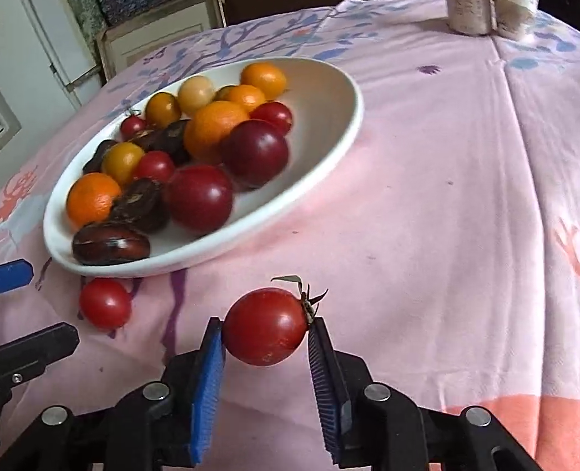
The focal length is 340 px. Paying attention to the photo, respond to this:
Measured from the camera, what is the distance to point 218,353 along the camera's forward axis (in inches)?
4.09

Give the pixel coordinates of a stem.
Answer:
(307, 300)

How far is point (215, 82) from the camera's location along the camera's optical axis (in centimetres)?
31.4

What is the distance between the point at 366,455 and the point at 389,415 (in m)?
0.01

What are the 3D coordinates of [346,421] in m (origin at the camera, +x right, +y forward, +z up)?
(0.014, 0.070, -0.043)

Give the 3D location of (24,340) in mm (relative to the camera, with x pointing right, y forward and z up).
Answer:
(-117, 112, -46)

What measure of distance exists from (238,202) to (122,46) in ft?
4.79

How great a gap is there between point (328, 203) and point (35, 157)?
47.1 cm

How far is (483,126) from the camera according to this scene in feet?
0.70

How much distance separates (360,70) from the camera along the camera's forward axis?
1.039 feet

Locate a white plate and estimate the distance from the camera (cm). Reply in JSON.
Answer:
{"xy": [324, 108], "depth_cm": 23.9}

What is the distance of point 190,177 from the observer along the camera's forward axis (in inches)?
6.85

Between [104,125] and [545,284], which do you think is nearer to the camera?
[545,284]

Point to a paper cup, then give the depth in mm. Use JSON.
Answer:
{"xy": [513, 5], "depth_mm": 282}

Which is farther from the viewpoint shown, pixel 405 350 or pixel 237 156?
pixel 237 156

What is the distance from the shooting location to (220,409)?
12.8cm

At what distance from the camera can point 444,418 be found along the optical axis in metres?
0.07

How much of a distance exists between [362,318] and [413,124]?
160 millimetres

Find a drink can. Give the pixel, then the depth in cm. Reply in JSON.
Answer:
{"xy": [468, 3], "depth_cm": 31.6}

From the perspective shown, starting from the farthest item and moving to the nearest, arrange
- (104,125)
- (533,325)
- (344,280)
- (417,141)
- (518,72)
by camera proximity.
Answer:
(104,125) > (518,72) > (417,141) > (344,280) > (533,325)

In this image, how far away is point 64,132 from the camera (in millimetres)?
437
